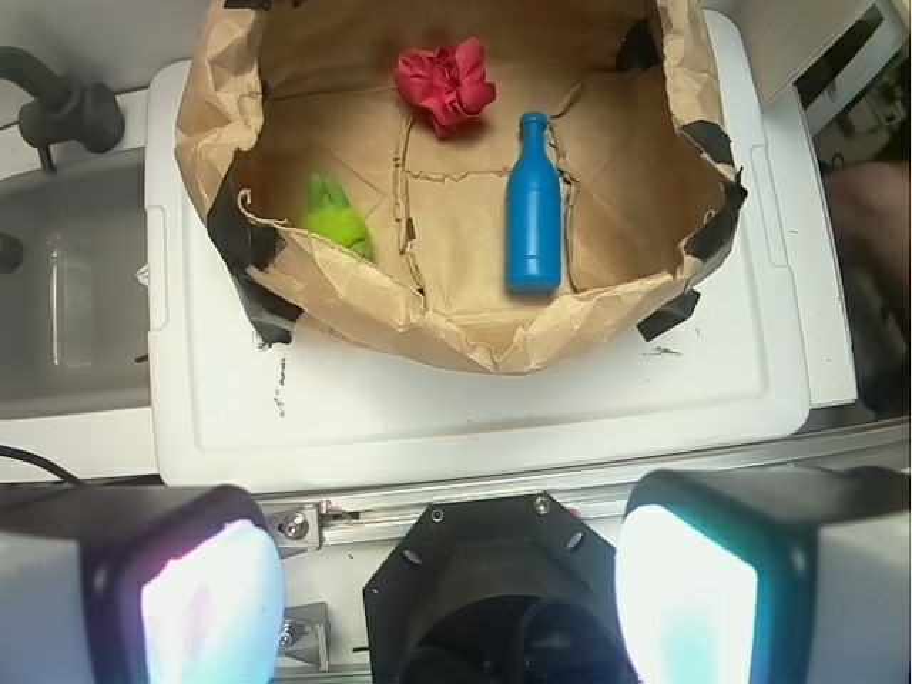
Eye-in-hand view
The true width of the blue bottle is 32 mm.
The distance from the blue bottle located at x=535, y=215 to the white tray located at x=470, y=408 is 120 mm.
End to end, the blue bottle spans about 113 mm.
